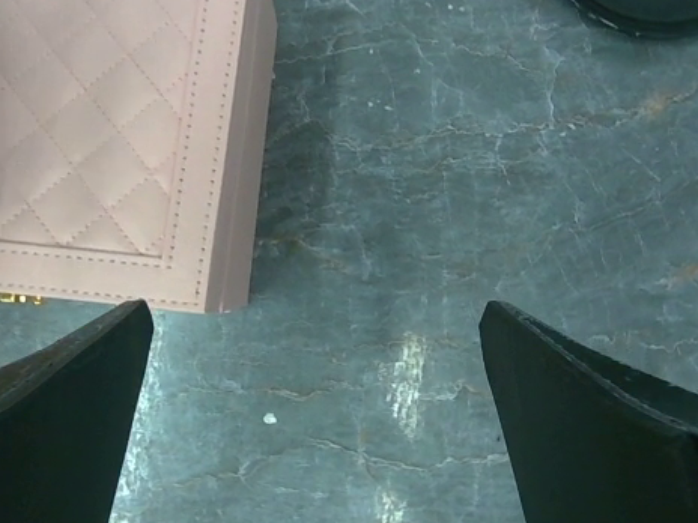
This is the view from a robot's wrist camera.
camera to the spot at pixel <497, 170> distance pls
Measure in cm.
Approximately 35.0 cm
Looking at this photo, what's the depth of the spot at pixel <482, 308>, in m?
Approximately 0.347 m
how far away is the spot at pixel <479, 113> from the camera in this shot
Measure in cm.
Approximately 35.1 cm
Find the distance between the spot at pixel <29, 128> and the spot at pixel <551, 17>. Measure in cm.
Approximately 29.7 cm
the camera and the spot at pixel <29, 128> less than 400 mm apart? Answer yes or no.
Yes
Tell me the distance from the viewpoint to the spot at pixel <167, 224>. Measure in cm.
Approximately 23.7 cm
